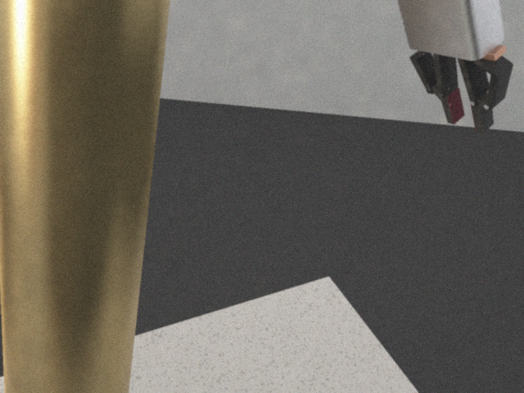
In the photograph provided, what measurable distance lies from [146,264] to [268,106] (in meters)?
1.347

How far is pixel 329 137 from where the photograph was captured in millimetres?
2911

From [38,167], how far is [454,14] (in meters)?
0.349

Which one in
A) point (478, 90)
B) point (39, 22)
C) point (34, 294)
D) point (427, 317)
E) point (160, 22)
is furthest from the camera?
point (427, 317)

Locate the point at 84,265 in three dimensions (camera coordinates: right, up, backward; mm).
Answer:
(-91, -36, -297)

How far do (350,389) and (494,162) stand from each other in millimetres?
2317

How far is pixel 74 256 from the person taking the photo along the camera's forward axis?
0.292 meters

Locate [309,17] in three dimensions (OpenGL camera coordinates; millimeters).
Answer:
(235, 879, -2836)

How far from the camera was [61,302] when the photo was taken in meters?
0.304

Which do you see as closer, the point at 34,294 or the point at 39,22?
the point at 39,22

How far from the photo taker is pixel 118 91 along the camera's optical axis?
0.845ft

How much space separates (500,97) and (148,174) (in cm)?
35.0

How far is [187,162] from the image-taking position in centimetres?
268.2

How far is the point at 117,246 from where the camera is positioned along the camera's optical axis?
30.3cm

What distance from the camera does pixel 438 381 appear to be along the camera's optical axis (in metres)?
1.739

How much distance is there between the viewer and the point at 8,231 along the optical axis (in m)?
0.294

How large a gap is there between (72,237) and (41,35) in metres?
0.099

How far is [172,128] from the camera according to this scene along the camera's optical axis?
2940mm

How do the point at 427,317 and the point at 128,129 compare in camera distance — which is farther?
the point at 427,317

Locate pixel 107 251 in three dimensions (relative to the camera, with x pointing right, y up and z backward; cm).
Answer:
(-8.0, -2.9, -29.9)

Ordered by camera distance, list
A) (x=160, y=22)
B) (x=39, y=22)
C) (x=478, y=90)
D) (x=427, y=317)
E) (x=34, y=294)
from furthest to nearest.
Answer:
(x=427, y=317) > (x=478, y=90) > (x=34, y=294) > (x=160, y=22) > (x=39, y=22)

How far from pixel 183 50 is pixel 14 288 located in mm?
2849

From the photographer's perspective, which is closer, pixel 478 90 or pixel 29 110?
pixel 29 110
